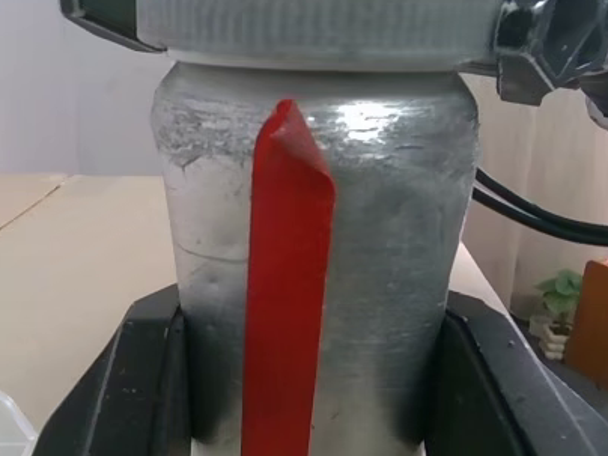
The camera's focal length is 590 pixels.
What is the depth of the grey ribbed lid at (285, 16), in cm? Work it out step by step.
Actual span ≈ 4.0 cm
Endpoints: (137, 14), (495, 20)
Span in pixels = √((495 − 137)² + (20 − 14)²) = 358 px
Depth = focal length × actual span ÷ span in pixels = 590 × 4.0 ÷ 358 = 6.6 cm
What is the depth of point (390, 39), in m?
0.061
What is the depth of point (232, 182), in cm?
6.8
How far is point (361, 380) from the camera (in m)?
0.077
